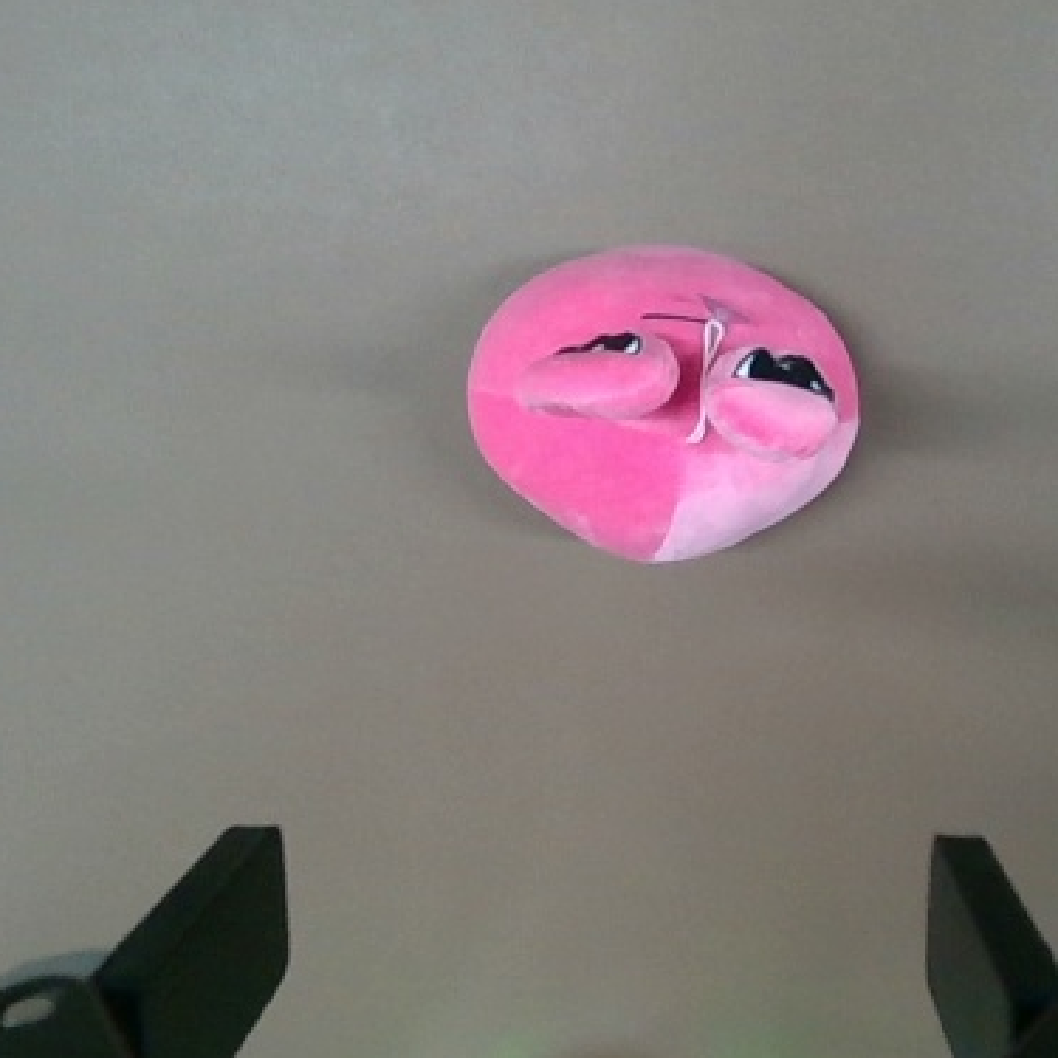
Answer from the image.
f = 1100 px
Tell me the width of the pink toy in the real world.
17.2 centimetres
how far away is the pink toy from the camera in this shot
41.6 centimetres
